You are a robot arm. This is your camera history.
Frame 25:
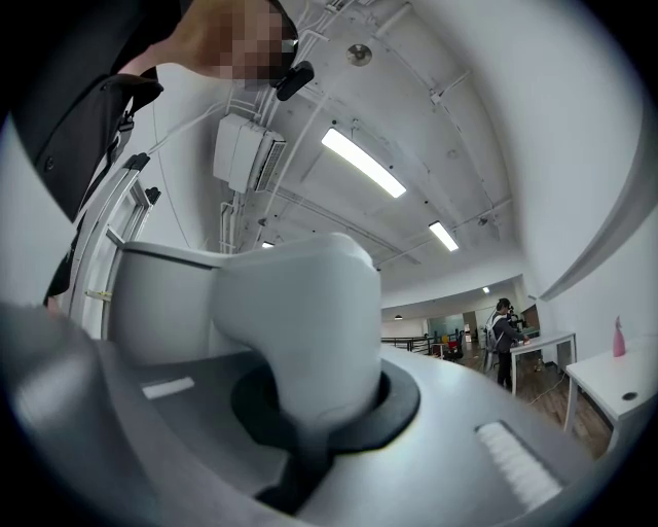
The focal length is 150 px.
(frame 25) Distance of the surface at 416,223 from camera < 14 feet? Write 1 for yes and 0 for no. 1
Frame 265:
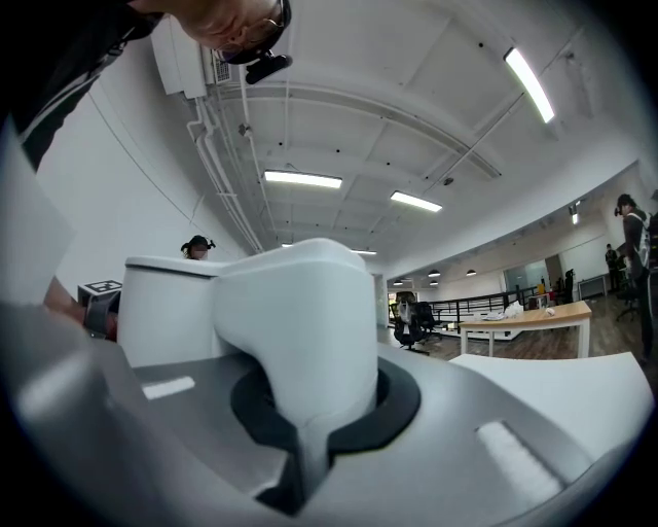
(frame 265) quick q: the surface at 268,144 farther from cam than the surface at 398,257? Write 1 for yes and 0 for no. 0
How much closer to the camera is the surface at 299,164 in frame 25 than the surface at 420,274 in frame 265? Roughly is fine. 11 feet.
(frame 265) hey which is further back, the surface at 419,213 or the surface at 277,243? The surface at 277,243.
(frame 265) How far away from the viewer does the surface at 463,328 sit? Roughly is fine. 3 feet.
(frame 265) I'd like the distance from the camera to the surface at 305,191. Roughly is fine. 11 feet.
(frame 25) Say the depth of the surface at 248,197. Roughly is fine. 9 feet.
